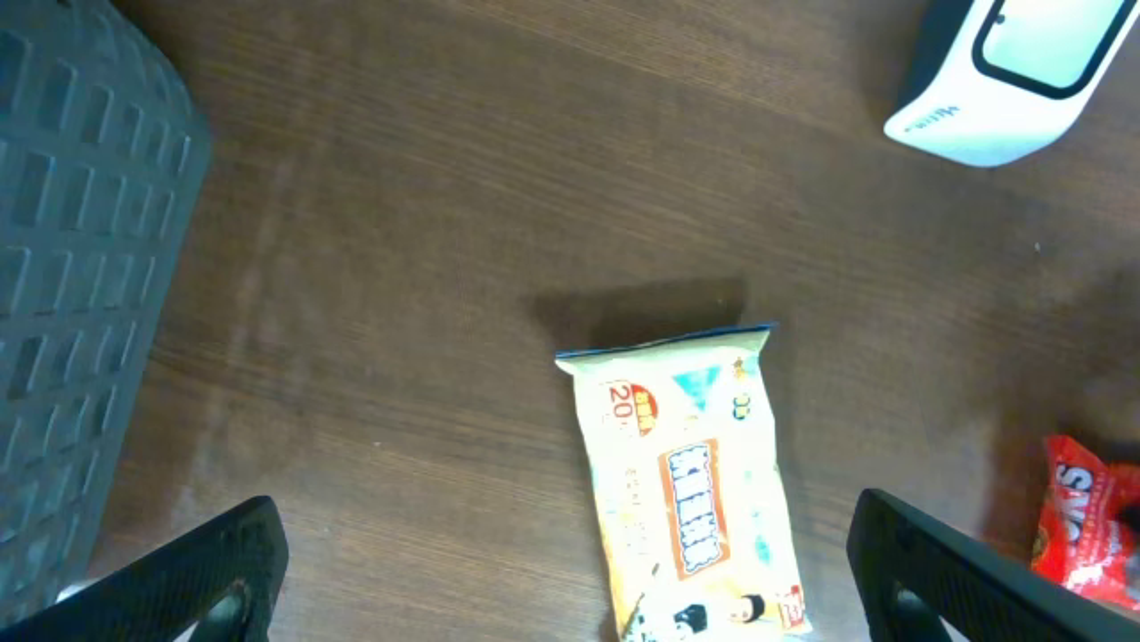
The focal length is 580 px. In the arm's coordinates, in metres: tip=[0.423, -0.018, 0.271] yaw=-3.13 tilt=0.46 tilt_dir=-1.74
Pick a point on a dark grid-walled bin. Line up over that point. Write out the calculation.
Dark grid-walled bin: at (104, 136)
Spot straight below the gripper: (531, 370)
Offset right in the image ≈ -0.183 m
Offset up in the image ≈ 0.108 m
Image right, in the arm's axes = (cos(yaw), sin(yaw)) = (cos(-3.13), sin(-3.13)) = (-1.000, -0.012)
Image up, in the arm's axes = (-sin(yaw), cos(yaw)) = (0.012, -1.000)
Move = offset right × image right + offset up × image up = -0.183 × (-1.000, -0.012) + 0.108 × (0.012, -1.000) = (0.184, -0.106) m
New position = tip + move = (0.423, -0.018) + (0.184, -0.106) = (0.607, -0.124) m
Distance to move = √(0.184² + (-0.106)²) = 0.212 m
Lined up already (within 0.02 m)? 0.212 ≥ 0.02, so no
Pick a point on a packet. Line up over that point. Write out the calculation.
Packet: at (670, 398)
Spot straight below the gripper: (531, 370)
Offset right in the image ≈ 0.082 m
Offset up in the image ≈ -0.014 m
Image right, in the arm's axes = (cos(yaw), sin(yaw)) = (cos(-3.13), sin(-3.13)) = (-1.000, -0.012)
Image up, in the arm's axes = (-sin(yaw), cos(yaw)) = (0.012, -1.000)
Move = offset right × image right + offset up × image up = 0.082 × (-1.000, -0.012) + (-0.014) × (0.012, -1.000) = (-0.082, 0.013) m
New position = tip + move = (0.423, -0.018) + (-0.082, 0.013) = (0.341, -0.005) m
Distance to move = √((-0.082)² + 0.013²) = 0.083 m
Lined up already (within 0.02 m)? 0.083 ≥ 0.02, so no
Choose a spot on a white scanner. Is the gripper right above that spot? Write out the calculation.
White scanner: at (1016, 54)
Spot straight below the gripper: (531, 370)
Offset right in the image ≈ 0.275 m
Offset up in the image ≈ 0.189 m
Image right, in the arm's axes = (cos(yaw), sin(yaw)) = (cos(-3.13), sin(-3.13)) = (-1.000, -0.012)
Image up, in the arm's axes = (-sin(yaw), cos(yaw)) = (0.012, -1.000)
Move = offset right × image right + offset up × image up = 0.275 × (-1.000, -0.012) + 0.189 × (0.012, -1.000) = (-0.273, -0.192) m
New position = tip + move = (0.423, -0.018) + (-0.273, -0.192) = (0.150, -0.210) m
Distance to move = √((-0.273)² + (-0.192)²) = 0.334 m
Lined up (within 0.02 m)? 0.334 ≥ 0.02, so no
